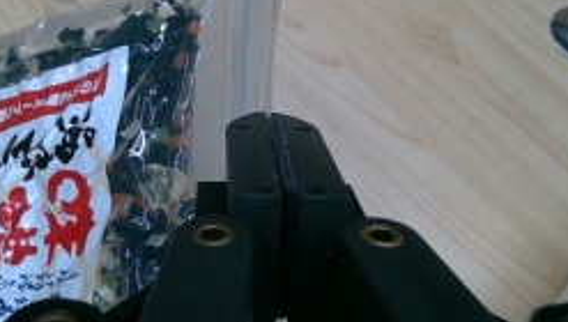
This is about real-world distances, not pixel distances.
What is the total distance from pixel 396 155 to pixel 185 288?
0.779 feet

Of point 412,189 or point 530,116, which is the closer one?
point 412,189

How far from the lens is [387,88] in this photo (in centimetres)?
30.1

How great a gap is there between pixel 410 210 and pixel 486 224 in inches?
1.67

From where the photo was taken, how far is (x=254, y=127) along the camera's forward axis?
117 mm

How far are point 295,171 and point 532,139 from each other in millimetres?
263

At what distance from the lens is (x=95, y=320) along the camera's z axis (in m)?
0.06

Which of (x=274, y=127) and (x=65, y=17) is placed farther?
(x=65, y=17)

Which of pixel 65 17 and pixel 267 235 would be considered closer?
pixel 267 235

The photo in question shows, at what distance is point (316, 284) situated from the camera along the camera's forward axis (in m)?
0.09

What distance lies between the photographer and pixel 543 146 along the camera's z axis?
310 millimetres

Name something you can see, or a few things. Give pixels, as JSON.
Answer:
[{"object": "bag", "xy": [24, 208]}]

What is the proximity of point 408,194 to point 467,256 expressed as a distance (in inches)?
1.69

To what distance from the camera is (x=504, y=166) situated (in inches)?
11.79

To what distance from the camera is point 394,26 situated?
31.8 centimetres

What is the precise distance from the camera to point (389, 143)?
28.9 centimetres

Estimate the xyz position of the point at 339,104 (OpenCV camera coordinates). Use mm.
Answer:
(31, -32, 290)

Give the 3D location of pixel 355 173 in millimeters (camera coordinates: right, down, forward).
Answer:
(38, 7, 278)
